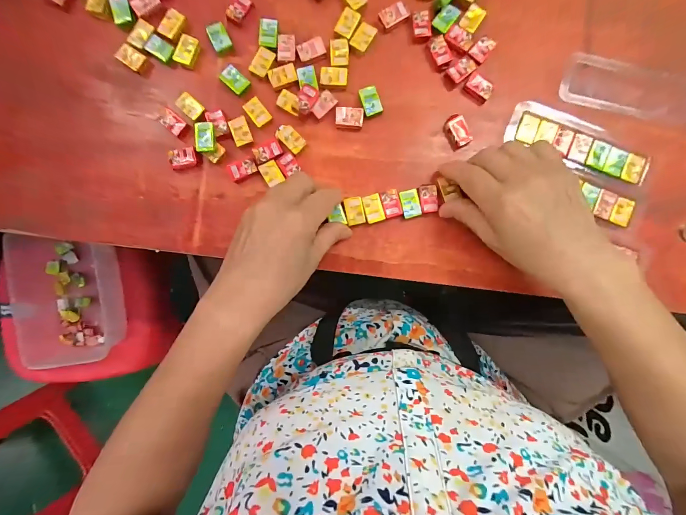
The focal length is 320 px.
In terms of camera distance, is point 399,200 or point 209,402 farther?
point 399,200

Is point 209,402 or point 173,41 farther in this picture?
point 173,41

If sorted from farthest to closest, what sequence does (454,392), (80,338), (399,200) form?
(80,338), (399,200), (454,392)

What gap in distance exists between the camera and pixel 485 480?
17.4 cm

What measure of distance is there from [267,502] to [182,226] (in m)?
0.239

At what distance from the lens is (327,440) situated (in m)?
0.196

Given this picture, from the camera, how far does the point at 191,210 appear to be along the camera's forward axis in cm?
30.4

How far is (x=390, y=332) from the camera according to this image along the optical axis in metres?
0.338

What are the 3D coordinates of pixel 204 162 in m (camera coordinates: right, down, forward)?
(-0.131, -0.090, 0.302)

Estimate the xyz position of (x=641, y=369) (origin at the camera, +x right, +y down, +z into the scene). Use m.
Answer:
(0.214, 0.080, 0.229)

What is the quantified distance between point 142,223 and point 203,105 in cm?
12.5

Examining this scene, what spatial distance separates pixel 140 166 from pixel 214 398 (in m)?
0.227

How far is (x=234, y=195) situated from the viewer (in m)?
0.306

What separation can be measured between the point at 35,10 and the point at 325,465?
1.561ft

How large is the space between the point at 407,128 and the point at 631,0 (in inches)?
9.50

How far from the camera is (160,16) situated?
0.969ft

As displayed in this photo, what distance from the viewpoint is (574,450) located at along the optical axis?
202 millimetres

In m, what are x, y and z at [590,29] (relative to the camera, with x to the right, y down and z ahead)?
(0.235, -0.216, 0.304)

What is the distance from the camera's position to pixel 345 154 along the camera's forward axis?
0.302 meters

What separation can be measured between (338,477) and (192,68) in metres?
0.353

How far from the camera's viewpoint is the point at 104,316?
53.8 cm

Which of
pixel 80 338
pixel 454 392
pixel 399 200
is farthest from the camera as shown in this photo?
pixel 80 338
